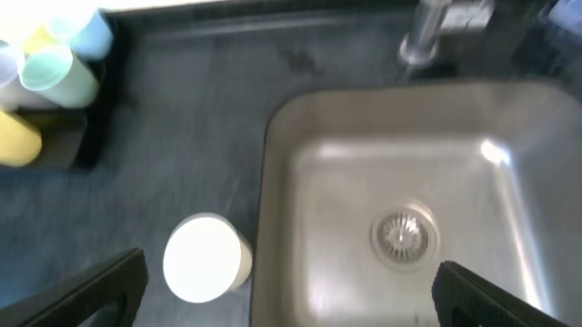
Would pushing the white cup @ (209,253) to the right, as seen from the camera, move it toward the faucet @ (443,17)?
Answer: yes
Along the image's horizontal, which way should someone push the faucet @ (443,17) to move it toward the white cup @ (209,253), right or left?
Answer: left
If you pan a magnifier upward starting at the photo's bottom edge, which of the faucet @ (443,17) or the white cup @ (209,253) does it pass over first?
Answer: the white cup
